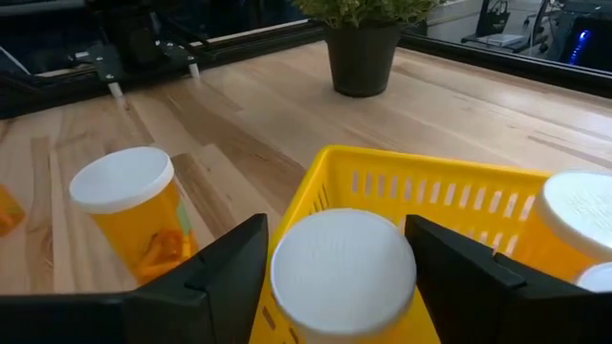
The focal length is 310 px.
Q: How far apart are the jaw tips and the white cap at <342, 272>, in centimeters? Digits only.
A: 2.1
